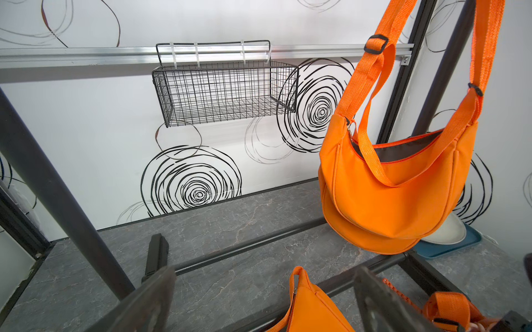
Q: State the up/down offset of the strap @ (x=481, y=52) from the gripper's pointing line in the gripper's own frame. (Unit: m) A rough figure will do.
A: That's 0.11 meters up, gripper frame.
Q: Distance the end effector must still advance to draw even with the strap @ (x=481, y=52) (m)? A rough figure will do.
A: 0.23 meters ahead.
Q: Fingertips to the black corner post @ (x=86, y=238), what's the distance (m)? A rough figure will do.
A: approx 0.24 meters
Q: how far left or right do the fingers have to go to be in line with the strap @ (x=481, y=52)
(Unit: m) A rough figure will do.
A: Just about 0.30 meters to the right.
